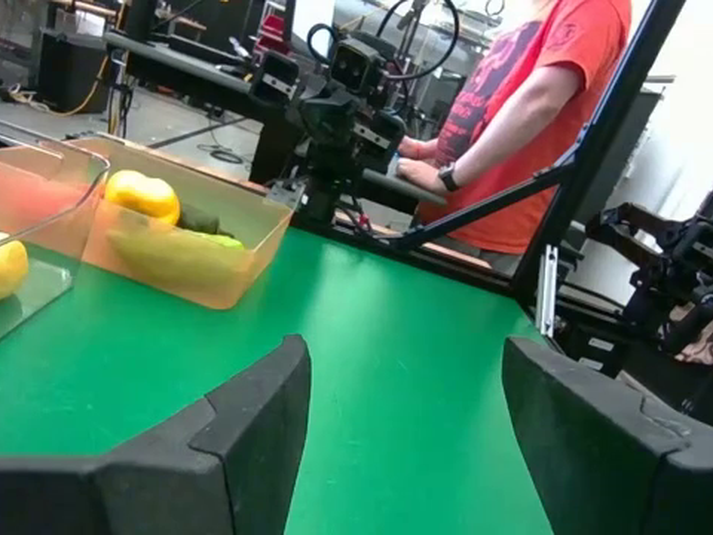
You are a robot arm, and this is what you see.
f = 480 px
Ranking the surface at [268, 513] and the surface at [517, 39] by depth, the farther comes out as the surface at [517, 39].
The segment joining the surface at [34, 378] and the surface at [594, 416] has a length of 0.343 m.
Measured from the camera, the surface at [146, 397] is 0.327 m away.
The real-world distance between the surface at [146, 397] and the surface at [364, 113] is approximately 0.380 m.
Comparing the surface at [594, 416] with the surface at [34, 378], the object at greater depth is the surface at [34, 378].
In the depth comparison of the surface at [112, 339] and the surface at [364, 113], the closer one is the surface at [112, 339].
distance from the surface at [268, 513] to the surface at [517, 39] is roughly 1.173 m
